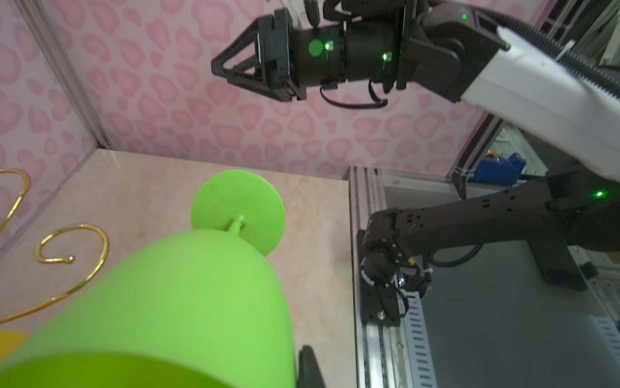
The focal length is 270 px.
From the camera's point of view, is point (229, 155) or point (602, 191) farther away? point (229, 155)
Distance from camera to point (522, 173) minus distance to point (284, 372): what is it? Use centimetres. 76
Please tell me whether point (5, 202) or point (410, 22) is farther from the camera. point (5, 202)
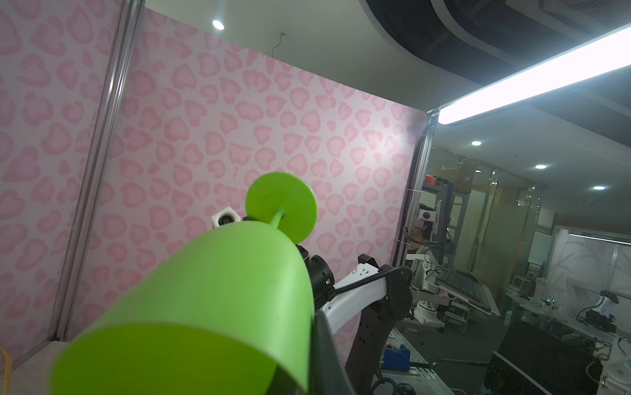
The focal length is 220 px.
From the camera's point of view, is point (68, 76) or point (402, 44) farther away? point (402, 44)
Distance from camera to point (502, 382) minus distance to point (45, 337): what is it? Use centimetres. 65
Please tell me whether point (556, 347) or point (171, 241) is farther from the camera. point (556, 347)
